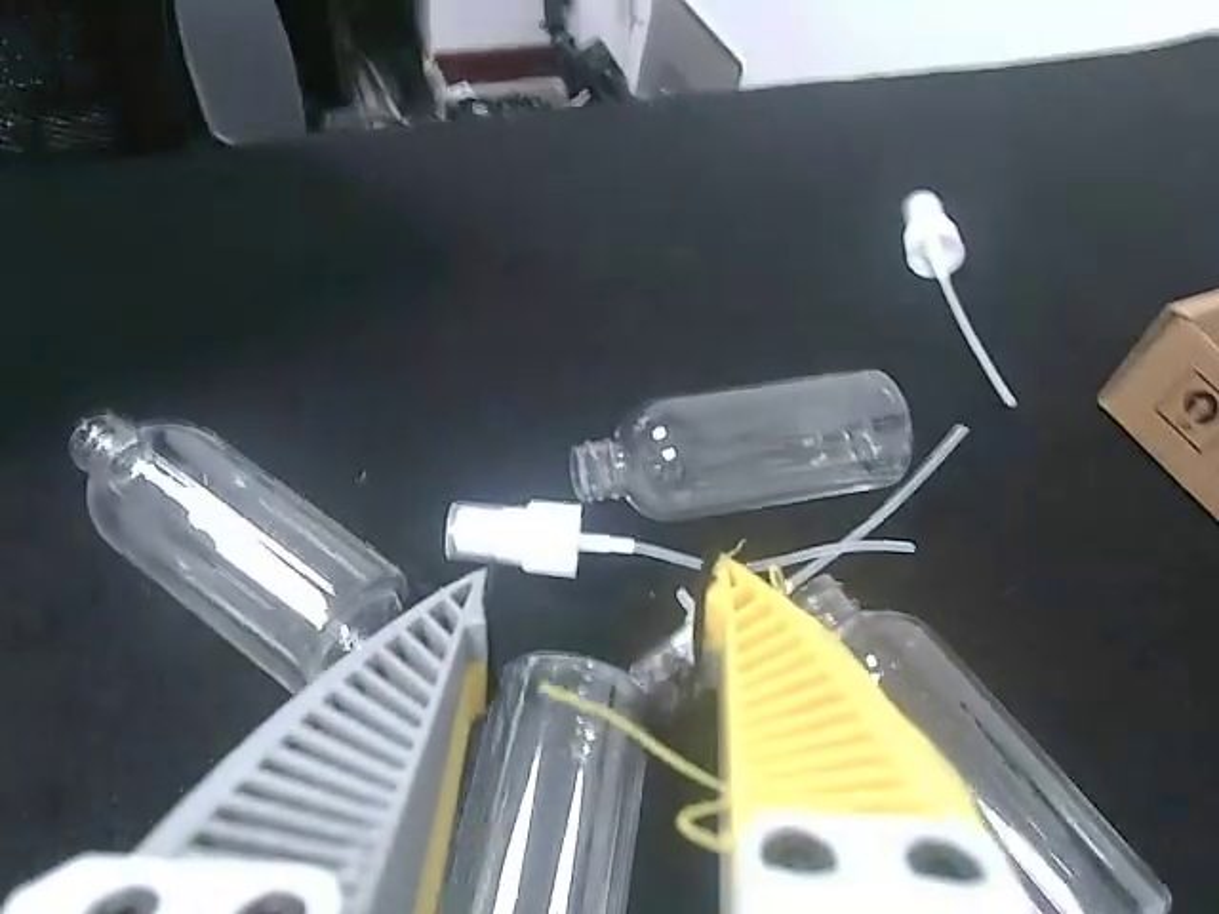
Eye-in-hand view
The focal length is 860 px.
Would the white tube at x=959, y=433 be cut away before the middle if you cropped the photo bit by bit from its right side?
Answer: Yes.
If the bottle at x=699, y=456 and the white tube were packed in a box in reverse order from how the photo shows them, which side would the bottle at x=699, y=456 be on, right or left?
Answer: Right.
